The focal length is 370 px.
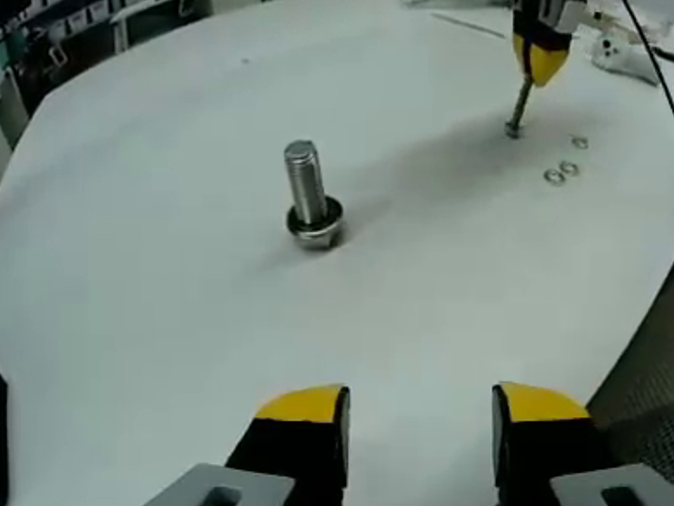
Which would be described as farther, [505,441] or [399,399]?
[399,399]

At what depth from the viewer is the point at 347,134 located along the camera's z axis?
0.332m

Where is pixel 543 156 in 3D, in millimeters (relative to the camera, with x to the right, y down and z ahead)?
(179, -85, 278)

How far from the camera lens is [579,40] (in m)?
0.530

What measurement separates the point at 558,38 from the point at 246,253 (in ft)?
0.931

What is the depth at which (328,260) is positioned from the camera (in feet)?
0.775

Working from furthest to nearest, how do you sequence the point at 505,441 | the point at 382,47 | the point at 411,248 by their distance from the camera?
1. the point at 382,47
2. the point at 411,248
3. the point at 505,441

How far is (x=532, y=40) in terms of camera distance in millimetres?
229

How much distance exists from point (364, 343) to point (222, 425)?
9.1cm

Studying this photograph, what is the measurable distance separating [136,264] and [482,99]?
37.7cm

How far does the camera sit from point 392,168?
28.9 cm

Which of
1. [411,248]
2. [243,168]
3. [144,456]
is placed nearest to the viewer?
[144,456]

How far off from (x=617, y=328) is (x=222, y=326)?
0.784 ft

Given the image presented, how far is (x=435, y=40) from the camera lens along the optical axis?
50.9 centimetres

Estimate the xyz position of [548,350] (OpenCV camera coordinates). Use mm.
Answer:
(113, 56, 172)

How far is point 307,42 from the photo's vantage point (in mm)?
553

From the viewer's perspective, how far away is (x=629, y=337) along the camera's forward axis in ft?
0.534

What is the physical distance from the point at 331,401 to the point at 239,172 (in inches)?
10.07

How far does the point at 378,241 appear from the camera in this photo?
241 millimetres

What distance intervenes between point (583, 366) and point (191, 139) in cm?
40.7

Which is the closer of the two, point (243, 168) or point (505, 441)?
point (505, 441)

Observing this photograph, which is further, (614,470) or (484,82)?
(484,82)

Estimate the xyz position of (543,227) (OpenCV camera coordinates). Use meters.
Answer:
(0.143, -0.016, 0.227)
